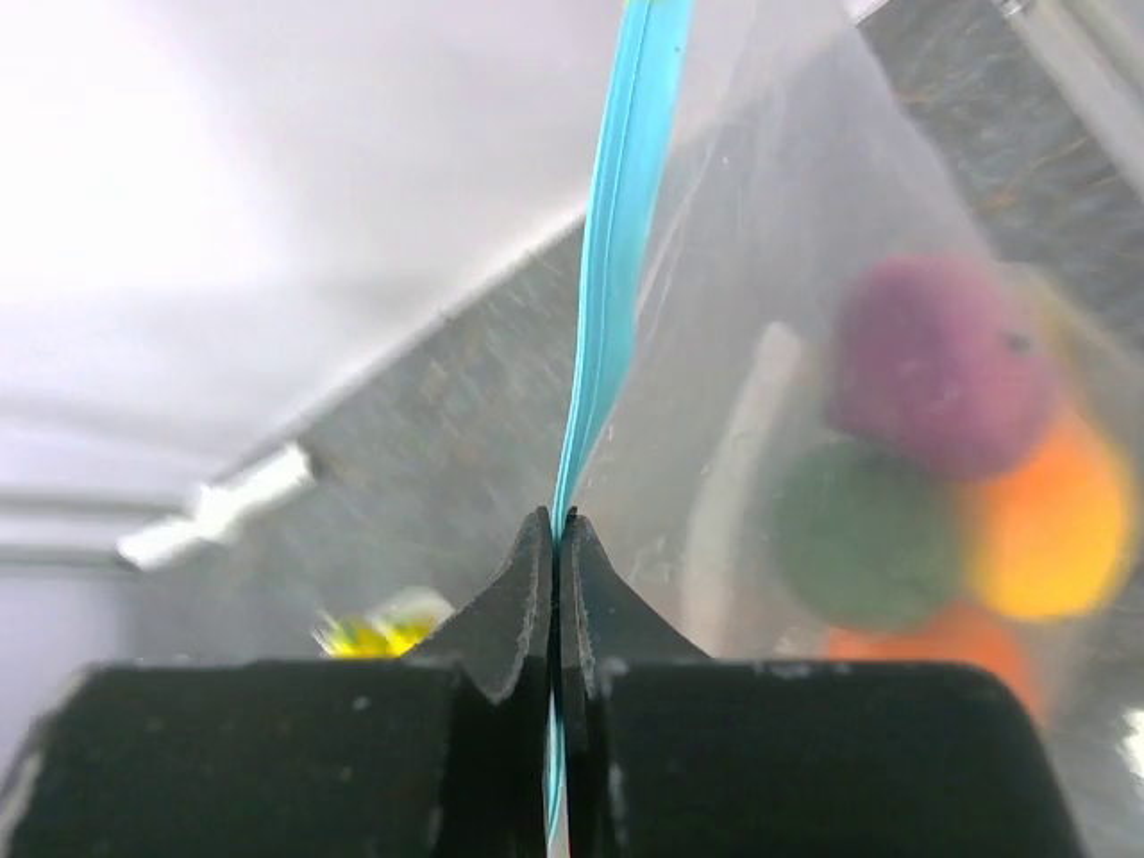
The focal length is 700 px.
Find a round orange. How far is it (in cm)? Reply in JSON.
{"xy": [1050, 522], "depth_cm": 34.5}
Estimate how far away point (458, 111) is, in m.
0.478
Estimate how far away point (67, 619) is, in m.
0.876
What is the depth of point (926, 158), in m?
0.418
